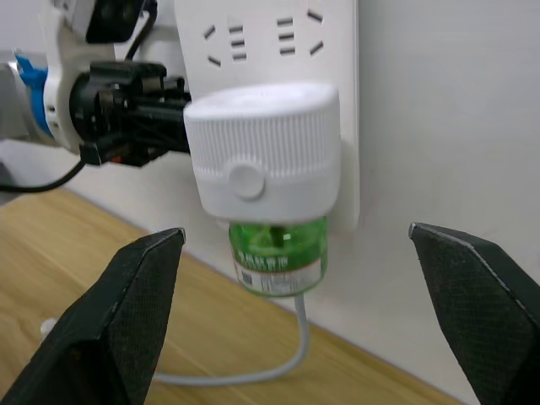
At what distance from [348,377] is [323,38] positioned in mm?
284

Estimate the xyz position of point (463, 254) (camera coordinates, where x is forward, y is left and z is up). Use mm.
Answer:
(77, -45, -13)

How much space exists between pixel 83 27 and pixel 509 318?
21.6 centimetres

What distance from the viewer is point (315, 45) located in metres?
0.155

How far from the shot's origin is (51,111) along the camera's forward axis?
182mm

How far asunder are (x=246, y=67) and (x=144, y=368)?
0.145 meters

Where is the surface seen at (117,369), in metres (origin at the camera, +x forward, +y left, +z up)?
(0.061, 0.028, -0.031)

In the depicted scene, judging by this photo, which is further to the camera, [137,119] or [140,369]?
[137,119]

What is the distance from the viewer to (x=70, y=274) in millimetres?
445

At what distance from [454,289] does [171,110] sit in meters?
0.153

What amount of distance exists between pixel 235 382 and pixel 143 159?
219mm

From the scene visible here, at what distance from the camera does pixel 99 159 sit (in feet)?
0.594

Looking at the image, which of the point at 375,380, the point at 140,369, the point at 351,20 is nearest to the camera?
the point at 140,369

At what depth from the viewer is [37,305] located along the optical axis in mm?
409

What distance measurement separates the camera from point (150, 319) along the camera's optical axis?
2.99 inches

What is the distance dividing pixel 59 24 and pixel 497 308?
0.220 m

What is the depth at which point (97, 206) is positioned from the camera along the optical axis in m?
0.556

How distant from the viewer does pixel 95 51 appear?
0.632 ft

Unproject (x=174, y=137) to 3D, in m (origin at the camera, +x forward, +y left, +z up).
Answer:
(0.180, 0.052, 0.034)

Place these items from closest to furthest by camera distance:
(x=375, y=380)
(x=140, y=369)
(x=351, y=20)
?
(x=140, y=369), (x=351, y=20), (x=375, y=380)

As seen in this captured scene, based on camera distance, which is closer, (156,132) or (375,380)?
(156,132)

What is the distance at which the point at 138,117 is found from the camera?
184 mm

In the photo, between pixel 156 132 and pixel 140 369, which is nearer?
pixel 140 369
